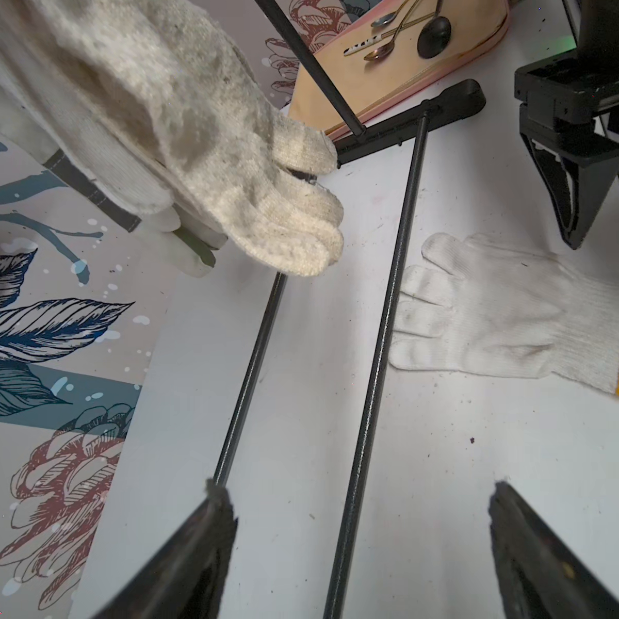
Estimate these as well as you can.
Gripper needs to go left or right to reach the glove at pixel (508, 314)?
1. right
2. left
1
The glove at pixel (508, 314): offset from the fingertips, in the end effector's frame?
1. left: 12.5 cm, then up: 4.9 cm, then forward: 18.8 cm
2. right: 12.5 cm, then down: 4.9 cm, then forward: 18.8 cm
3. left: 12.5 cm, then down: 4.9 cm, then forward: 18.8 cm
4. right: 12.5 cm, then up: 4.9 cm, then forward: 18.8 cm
2
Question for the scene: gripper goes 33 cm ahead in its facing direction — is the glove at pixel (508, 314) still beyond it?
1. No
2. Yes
1
